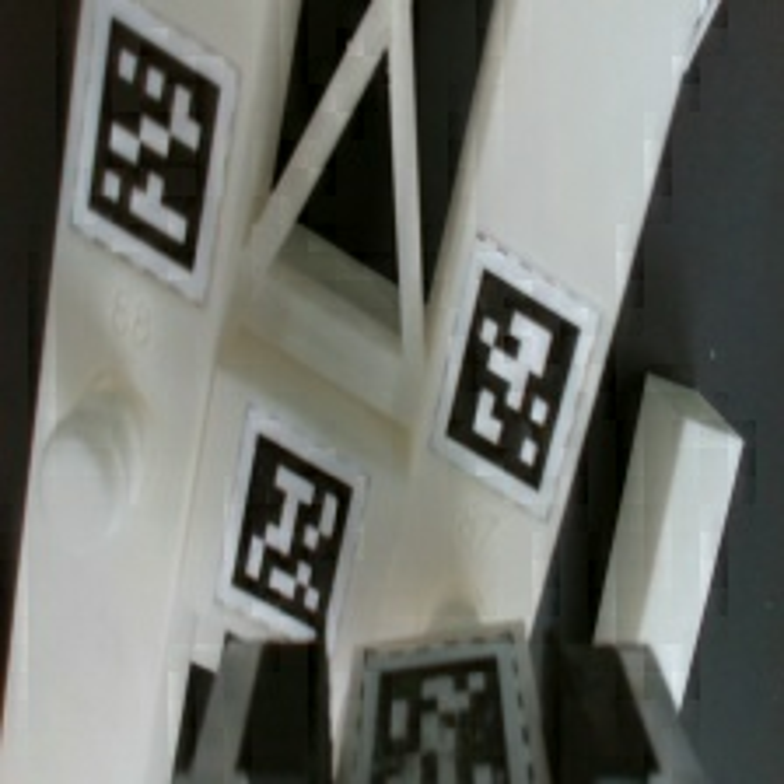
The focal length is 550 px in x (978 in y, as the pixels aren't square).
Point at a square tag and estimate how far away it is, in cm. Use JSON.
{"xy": [159, 106], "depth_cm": 9.9}
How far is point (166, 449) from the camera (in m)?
0.109
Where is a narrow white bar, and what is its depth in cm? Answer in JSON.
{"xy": [684, 456], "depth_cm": 18.2}
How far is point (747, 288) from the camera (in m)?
0.204
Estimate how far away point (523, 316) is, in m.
0.106
